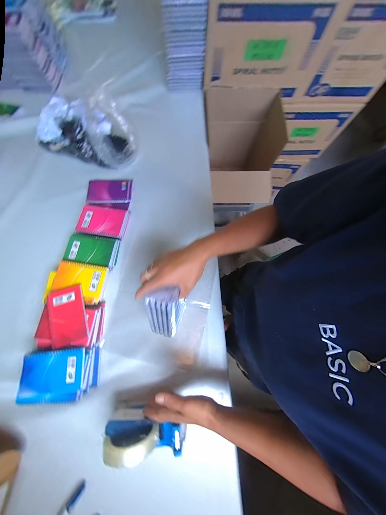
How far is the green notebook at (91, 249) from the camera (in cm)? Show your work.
Endpoints: (67, 244), (118, 256)
True size ≈ 14.8 cm
Size in pixels = √((118 - 67)² + (256 - 244)²) = 52 px
Focal length ≈ 170 px
Distance from the camera = focal length · true size / size in pixels = 170 · 14.8 / 52 = 48.4 cm
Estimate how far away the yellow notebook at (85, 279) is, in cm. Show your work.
Endpoints: (54, 275), (104, 288)
True size ≈ 13.4 cm
Size in pixels = √((104 - 54)² + (288 - 275)²) = 52 px
Distance from the camera = focal length · true size / size in pixels = 170 · 13.4 / 52 = 43.8 cm
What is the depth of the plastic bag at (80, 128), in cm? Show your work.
Endpoints: (39, 116), (136, 144)
True size ≈ 33.0 cm
Size in pixels = √((136 - 39)² + (144 - 116)²) = 101 px
Distance from the camera = focal length · true size / size in pixels = 170 · 33.0 / 101 = 55.5 cm
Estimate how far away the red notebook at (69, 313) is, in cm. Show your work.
Endpoints: (63, 288), (72, 346)
True size ≈ 14.2 cm
Size in pixels = √((72 - 63)² + (346 - 288)²) = 59 px
Distance from the camera = focal length · true size / size in pixels = 170 · 14.2 / 59 = 40.9 cm
